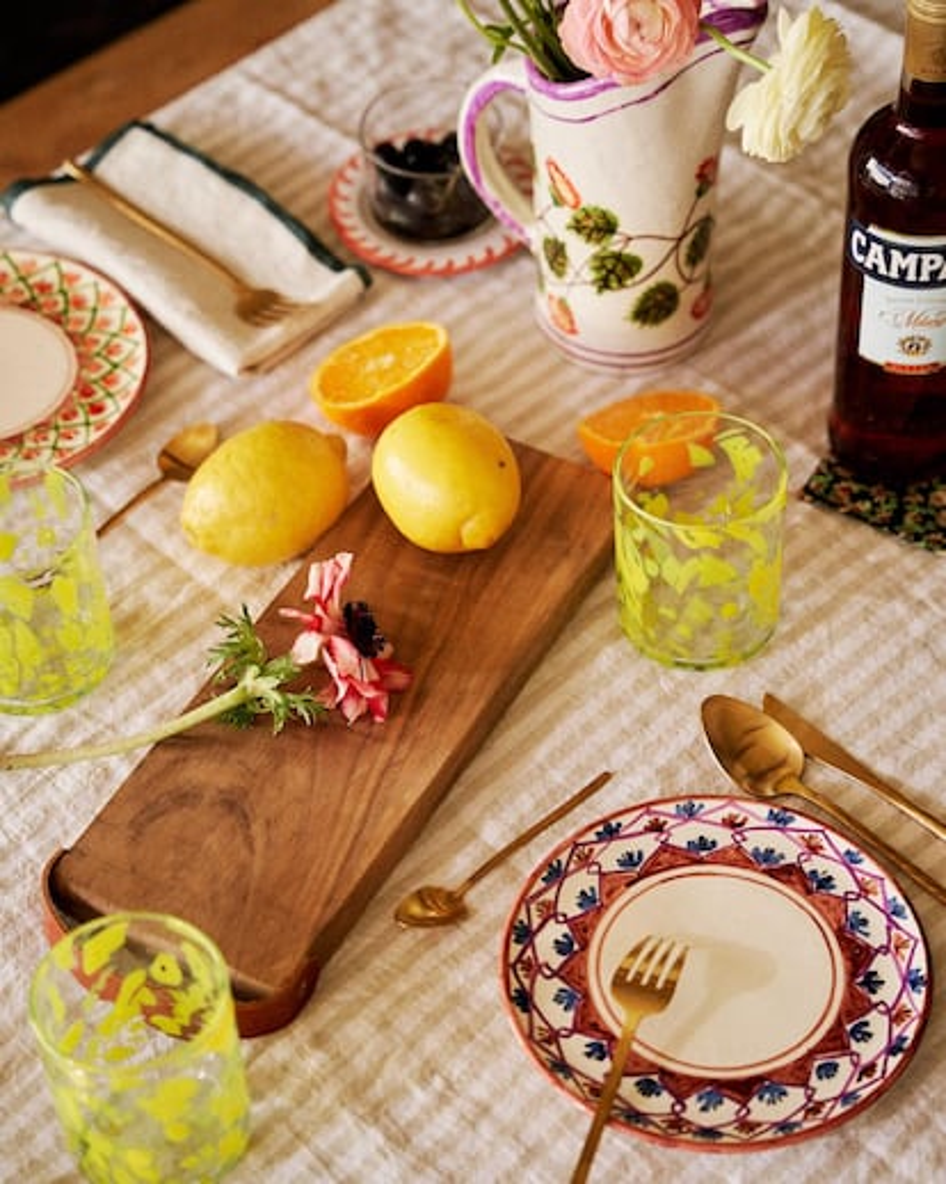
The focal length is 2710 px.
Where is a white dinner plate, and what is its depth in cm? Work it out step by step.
Pixel: (743, 984)
Opposite edges: (506, 929), (926, 1011)
Size in pixels = √((926 − 506)² + (1011 − 929)²) = 428 px
Physical size ≈ 19.3 cm
Depth = focal length × physical size / size in pixels = 2710 × 19.3 / 428 = 122.2 cm
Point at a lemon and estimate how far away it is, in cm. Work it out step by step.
Pixel: (266, 492)
Opposite edges: (186, 536), (343, 449)
Size in pixels = √((343 − 186)² + (536 − 449)²) = 179 px
Physical size ≈ 9.2 cm
Depth = focal length × physical size / size in pixels = 2710 × 9.2 / 179 = 139.3 cm
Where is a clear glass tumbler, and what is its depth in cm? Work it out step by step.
Pixel: (419, 163)
Opposite edges: (403, 83), (433, 241)
Size in pixels = √((433 − 403)² + (241 − 83)²) = 161 px
Physical size ≈ 9.4 cm
Depth = focal length × physical size / size in pixels = 2710 × 9.4 / 161 = 158.2 cm
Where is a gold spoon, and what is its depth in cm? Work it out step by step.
Pixel: (453, 899)
Opposite edges: (403, 926), (611, 773)
Size in pixels = √((611 − 403)² + (926 − 773)²) = 258 px
Physical size ≈ 12.0 cm
Depth = focal length × physical size / size in pixels = 2710 × 12.0 / 258 = 126.0 cm
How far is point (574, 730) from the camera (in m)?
1.332
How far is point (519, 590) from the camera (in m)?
1.370
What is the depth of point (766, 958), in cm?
122.0
